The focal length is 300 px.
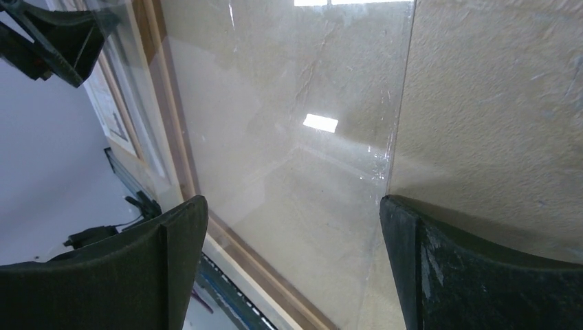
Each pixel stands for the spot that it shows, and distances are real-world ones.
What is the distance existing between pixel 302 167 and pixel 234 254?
17.2cm

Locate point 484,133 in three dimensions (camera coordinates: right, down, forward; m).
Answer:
(0.067, -0.013, 0.106)

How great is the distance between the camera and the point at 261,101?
0.633 ft

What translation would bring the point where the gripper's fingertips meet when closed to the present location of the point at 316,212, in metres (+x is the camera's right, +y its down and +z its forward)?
(0.015, 0.013, 0.051)

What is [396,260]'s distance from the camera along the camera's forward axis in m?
0.127

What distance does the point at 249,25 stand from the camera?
0.170 meters

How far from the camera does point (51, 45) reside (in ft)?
0.779

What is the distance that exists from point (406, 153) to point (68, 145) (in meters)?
0.766

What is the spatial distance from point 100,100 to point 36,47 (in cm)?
31.1

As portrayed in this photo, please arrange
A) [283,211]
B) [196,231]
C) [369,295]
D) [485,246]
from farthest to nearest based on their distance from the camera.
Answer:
1. [283,211]
2. [369,295]
3. [196,231]
4. [485,246]

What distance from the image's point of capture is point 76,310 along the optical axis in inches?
2.39

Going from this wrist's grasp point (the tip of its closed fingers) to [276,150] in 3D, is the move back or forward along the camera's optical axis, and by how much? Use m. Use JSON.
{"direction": "forward", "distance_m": 0.055}

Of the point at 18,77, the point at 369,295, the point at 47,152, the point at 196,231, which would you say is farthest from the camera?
the point at 47,152

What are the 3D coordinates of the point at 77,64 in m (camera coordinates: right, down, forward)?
(-0.207, -0.100, 0.278)

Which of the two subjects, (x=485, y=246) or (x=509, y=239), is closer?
(x=485, y=246)

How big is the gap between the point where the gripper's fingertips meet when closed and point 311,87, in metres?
0.060

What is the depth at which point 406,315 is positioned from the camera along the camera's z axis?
0.376 ft

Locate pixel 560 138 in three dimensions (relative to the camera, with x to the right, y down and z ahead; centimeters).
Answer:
(8.1, -1.0, 9.1)

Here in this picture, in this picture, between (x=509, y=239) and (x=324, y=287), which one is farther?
(x=324, y=287)

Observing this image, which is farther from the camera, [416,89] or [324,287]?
[324,287]

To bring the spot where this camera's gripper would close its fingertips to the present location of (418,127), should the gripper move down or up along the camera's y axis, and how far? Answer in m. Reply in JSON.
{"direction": "up", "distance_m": 0.033}

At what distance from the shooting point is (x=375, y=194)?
0.512 ft

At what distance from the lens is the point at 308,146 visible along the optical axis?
178 mm

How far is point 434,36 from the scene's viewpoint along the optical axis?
0.104 m

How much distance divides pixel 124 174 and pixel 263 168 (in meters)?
0.579

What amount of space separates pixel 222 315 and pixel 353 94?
50.4cm

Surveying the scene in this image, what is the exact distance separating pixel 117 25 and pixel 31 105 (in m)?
0.427
